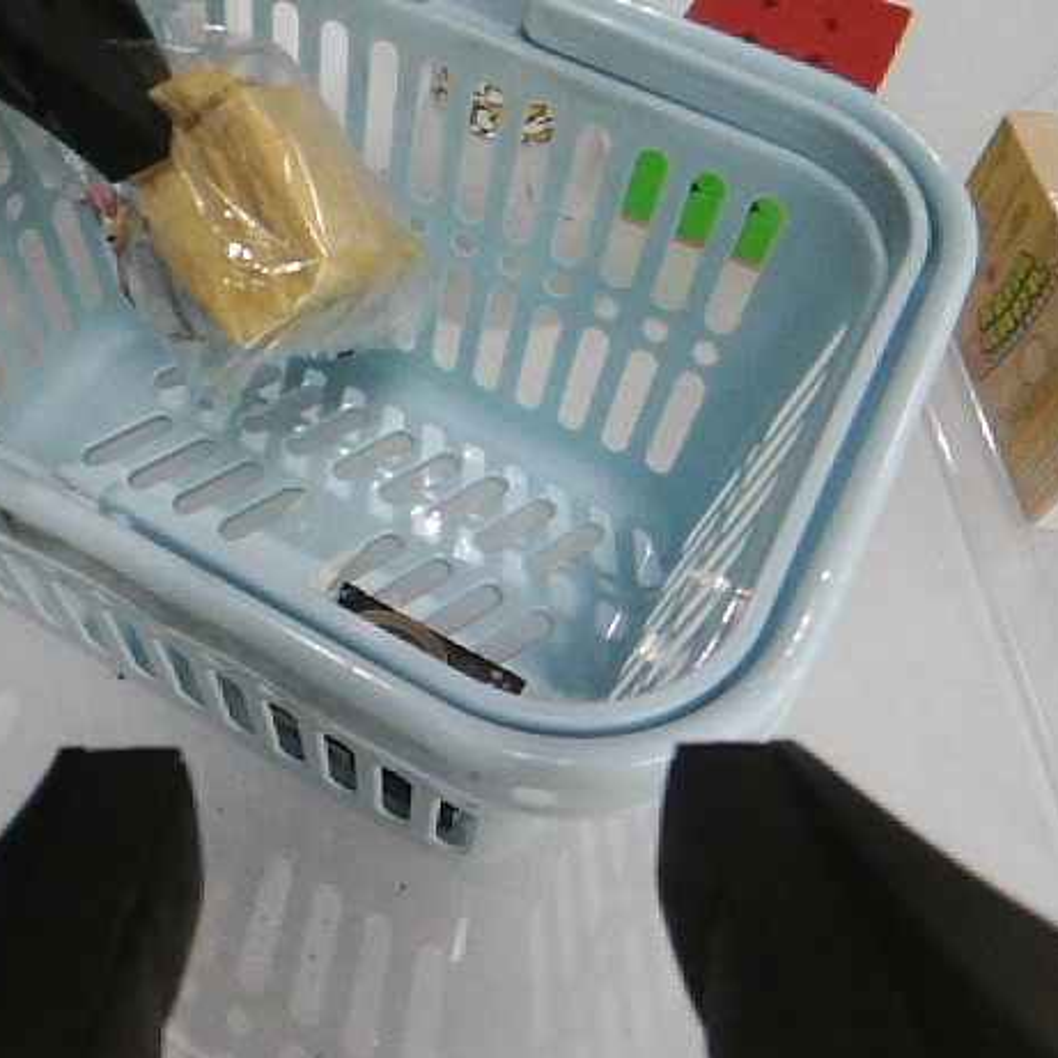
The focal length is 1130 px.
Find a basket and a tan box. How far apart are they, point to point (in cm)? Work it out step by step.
Basket: pixel (611, 483), depth ≈ 45.2 cm
Tan box: pixel (1049, 333), depth ≈ 44.7 cm
Difference across the image ≈ 17.9 cm
Depth difference = 45.2 - 44.7 = 0.5 cm
Straight-line distance = √(difference across the image² + depth difference²) = √(17.9² + 0.5²) = 17.9 cm
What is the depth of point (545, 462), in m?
0.459
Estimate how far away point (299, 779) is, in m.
0.392
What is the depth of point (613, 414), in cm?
43.0
